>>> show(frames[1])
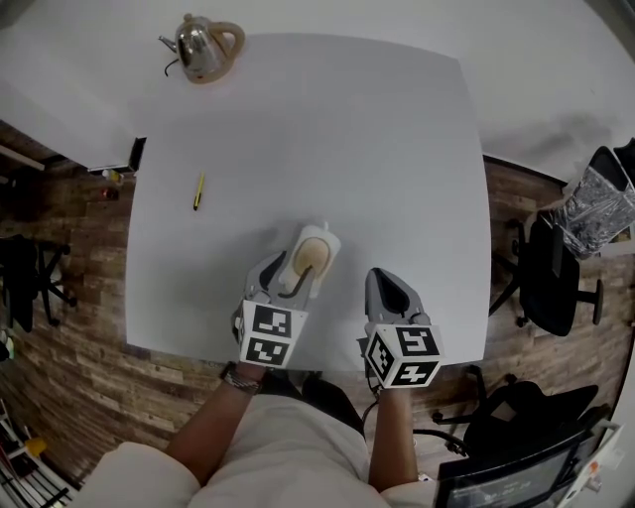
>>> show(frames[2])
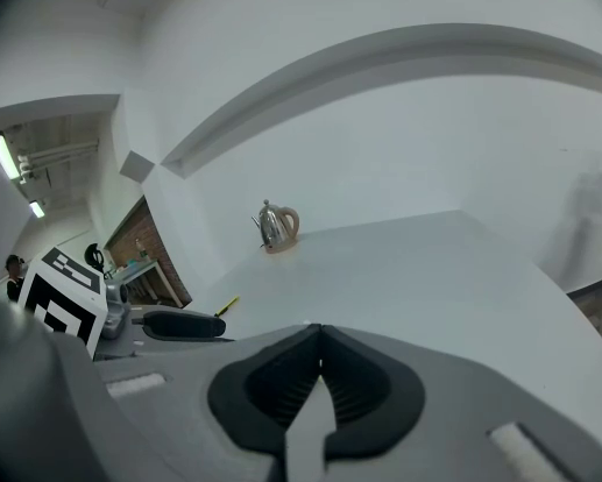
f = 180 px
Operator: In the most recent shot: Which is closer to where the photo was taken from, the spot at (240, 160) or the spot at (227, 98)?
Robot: spot at (227, 98)
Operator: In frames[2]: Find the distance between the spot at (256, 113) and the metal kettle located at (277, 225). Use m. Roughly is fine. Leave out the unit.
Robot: 0.56
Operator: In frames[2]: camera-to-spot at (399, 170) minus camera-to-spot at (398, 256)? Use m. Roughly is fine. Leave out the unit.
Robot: 0.19
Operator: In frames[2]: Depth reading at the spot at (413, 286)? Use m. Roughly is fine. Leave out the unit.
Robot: 0.31
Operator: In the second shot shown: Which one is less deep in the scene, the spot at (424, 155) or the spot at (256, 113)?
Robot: spot at (424, 155)
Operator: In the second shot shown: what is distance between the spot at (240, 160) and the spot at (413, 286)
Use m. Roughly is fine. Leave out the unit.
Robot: 0.96
